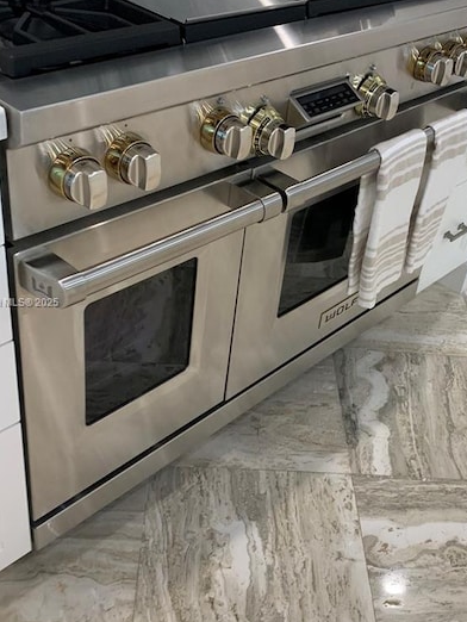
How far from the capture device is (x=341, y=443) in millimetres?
1769

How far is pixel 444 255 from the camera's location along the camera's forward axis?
2049 mm

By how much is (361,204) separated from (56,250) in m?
0.67

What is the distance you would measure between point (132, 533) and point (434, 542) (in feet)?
1.97

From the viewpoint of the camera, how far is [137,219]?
113 cm

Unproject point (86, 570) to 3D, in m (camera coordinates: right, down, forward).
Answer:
(-0.27, 0.47, 1.46)

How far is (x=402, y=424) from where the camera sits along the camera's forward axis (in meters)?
1.84

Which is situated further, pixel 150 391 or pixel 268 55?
pixel 150 391

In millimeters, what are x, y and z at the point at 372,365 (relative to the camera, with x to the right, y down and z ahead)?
(356, 139, 2006)

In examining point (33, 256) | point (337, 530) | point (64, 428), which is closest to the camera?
point (33, 256)

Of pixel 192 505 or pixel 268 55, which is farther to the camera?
pixel 192 505

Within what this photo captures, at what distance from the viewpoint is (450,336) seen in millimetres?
2154

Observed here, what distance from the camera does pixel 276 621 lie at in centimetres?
140

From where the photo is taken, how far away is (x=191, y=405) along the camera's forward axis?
1.48 m

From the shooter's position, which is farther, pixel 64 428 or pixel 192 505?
pixel 192 505

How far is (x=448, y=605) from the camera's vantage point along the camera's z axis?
146 cm

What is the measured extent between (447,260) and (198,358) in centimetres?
94

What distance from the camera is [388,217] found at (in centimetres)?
153

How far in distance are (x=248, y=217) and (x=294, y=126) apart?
0.18 m

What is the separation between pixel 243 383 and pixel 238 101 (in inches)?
24.6

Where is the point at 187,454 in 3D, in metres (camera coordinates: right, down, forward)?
(-0.10, 0.31, 1.70)

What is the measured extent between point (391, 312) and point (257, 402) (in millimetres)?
519

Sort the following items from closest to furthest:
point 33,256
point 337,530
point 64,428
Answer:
point 33,256
point 64,428
point 337,530
